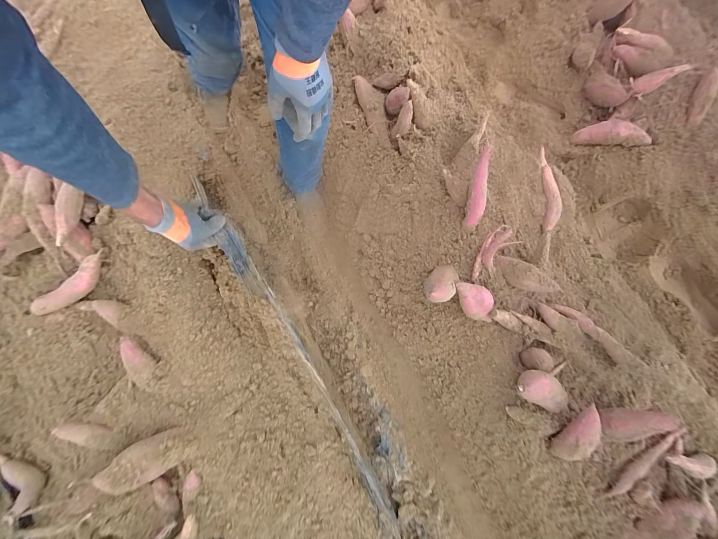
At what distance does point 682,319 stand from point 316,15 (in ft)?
4.38

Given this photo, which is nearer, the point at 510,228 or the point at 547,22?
the point at 510,228

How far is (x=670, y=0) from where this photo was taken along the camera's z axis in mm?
1216

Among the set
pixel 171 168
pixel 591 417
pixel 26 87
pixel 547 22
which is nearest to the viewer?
pixel 26 87

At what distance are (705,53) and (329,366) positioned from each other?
66.27 inches

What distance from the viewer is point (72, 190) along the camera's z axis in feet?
2.77

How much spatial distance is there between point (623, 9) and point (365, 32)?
3.205ft

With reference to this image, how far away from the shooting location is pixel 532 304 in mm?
896

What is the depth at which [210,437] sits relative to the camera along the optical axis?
718 millimetres

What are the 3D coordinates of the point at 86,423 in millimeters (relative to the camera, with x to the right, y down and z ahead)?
(-657, 372, 759)

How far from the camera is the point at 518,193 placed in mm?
946

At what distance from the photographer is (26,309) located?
2.955 ft

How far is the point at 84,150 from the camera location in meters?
0.38

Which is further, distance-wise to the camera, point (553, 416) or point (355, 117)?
point (355, 117)

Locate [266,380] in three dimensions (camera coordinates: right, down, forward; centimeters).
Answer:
(-24.6, 29.4, 83.4)

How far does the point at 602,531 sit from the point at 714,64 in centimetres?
152.9

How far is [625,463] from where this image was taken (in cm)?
78.0

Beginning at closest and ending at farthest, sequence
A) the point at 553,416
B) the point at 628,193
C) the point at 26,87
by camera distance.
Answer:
the point at 26,87 < the point at 553,416 < the point at 628,193

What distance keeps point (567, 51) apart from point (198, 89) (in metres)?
1.40

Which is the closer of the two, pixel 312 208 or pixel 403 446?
pixel 403 446

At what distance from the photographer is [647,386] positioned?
818 millimetres

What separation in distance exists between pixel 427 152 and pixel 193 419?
3.089 feet

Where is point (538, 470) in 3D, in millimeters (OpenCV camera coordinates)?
(450, 502, 786)
